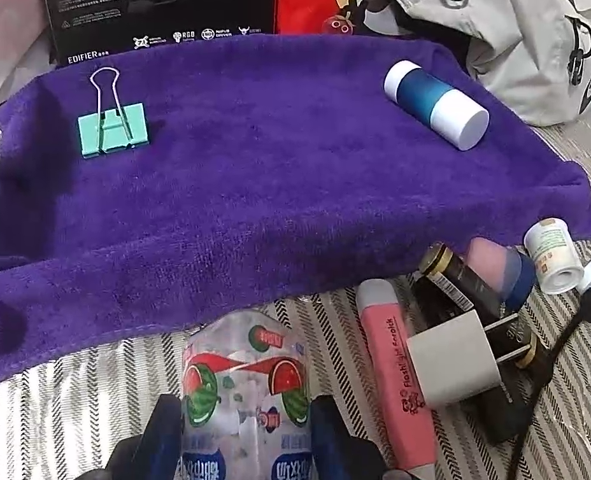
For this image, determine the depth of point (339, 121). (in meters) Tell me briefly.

The distance between the lens and point (339, 121) is 0.257 meters.

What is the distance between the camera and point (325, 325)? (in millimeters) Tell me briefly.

From the viewpoint of this photo, point (325, 325) is 155 millimeters away.

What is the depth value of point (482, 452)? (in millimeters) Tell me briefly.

Point (482, 452) sits 123 millimeters from the camera.

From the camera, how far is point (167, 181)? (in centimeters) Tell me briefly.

Point (167, 181) sits 19.9 centimeters from the camera.

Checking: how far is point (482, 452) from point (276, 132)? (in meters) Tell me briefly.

The estimated distance from point (276, 132) to point (482, 452) is 0.205 meters.

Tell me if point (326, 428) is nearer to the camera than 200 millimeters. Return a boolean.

true

